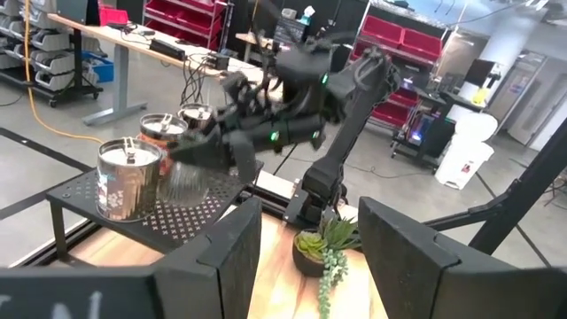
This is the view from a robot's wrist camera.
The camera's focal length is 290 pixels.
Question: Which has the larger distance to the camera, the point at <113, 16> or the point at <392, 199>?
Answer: That would be the point at <392, 199>.

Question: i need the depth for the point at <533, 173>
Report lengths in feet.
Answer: 1.7 ft.

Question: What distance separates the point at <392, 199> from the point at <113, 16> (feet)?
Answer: Best guess: 9.5 ft.

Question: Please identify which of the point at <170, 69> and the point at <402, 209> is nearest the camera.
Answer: The point at <402, 209> is closest.

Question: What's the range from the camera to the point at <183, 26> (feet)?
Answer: 14.8 ft or so.

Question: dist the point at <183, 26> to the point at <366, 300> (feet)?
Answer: They're about 16.2 ft apart.

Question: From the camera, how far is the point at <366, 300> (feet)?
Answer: I'd estimate 1.9 ft.

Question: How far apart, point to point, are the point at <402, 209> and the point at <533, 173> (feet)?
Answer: About 7.7 ft apart.

